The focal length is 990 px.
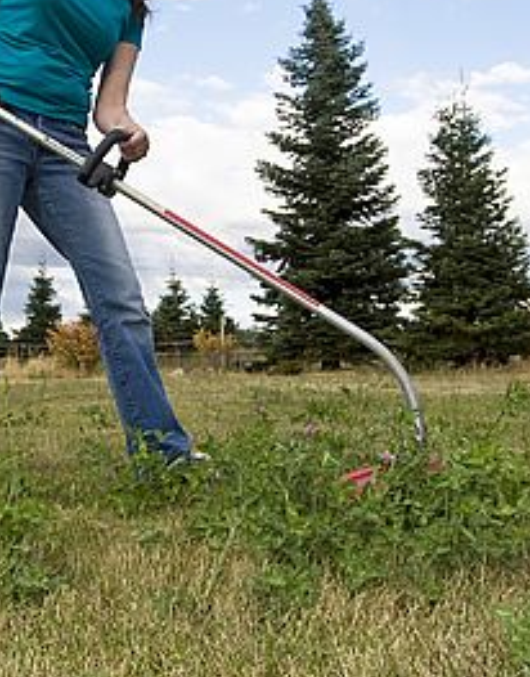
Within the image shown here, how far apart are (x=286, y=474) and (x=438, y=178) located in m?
25.8

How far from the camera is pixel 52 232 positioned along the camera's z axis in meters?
3.91

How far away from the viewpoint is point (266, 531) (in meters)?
2.64

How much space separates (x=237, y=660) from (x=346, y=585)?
0.60 meters

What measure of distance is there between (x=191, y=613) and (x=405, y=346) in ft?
78.9

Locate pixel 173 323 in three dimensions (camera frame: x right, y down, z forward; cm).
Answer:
(-427, -75, 4550)

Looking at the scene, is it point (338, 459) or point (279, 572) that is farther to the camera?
point (338, 459)

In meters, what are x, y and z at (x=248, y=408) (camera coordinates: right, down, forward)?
(-0.16, 0.60, 8.76)

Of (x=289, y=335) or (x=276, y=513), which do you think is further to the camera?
(x=289, y=335)

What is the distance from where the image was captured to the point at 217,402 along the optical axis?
9600 millimetres

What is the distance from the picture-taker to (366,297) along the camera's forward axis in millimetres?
26327

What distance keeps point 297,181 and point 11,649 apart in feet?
82.8

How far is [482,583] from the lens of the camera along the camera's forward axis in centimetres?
237

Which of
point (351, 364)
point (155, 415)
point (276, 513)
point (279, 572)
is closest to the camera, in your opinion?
point (279, 572)

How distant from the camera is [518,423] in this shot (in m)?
7.43

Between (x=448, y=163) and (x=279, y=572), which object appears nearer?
(x=279, y=572)

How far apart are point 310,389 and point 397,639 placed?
9771 mm

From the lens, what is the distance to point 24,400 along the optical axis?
1066 centimetres

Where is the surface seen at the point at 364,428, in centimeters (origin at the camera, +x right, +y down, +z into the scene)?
(56, 51, 571)

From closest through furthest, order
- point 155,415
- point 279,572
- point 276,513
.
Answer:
point 279,572, point 276,513, point 155,415

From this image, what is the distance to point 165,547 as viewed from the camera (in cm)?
281

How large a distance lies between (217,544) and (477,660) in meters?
1.09

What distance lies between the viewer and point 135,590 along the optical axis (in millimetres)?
2324
